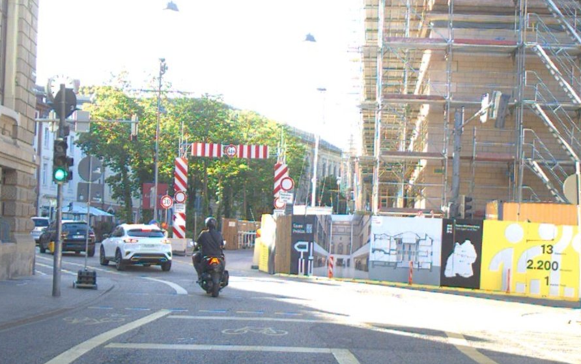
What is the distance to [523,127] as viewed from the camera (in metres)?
40.9

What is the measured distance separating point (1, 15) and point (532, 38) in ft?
74.7

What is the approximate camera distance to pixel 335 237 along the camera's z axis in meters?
34.3

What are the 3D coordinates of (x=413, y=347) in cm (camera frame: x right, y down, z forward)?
(173, 221, 1472)

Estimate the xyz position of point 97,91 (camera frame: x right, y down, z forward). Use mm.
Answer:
(-13755, -6160, 74968)

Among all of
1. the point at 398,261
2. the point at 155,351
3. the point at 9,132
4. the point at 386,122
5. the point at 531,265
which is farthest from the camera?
the point at 386,122

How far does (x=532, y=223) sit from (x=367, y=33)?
15916mm

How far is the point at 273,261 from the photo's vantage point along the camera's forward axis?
1452 inches

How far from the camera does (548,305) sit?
91.7 feet

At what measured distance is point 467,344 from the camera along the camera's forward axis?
15.5 m

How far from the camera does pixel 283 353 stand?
13199mm

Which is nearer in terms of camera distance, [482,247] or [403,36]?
[482,247]

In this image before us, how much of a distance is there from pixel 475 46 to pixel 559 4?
438cm

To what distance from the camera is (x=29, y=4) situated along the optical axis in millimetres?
28553

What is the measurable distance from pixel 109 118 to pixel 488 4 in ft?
104

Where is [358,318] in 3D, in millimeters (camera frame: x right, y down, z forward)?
(1259, 2404, 19377)

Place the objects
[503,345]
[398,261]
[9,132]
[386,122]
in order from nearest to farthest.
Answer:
[503,345] < [9,132] < [398,261] < [386,122]

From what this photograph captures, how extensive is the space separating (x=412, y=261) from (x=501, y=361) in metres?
18.9

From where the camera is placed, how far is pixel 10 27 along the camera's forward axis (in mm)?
27841

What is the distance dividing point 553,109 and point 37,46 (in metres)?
19.6

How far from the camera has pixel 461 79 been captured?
4109 centimetres

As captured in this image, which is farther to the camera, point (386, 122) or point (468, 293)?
point (386, 122)

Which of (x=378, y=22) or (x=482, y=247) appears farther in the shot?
(x=378, y=22)
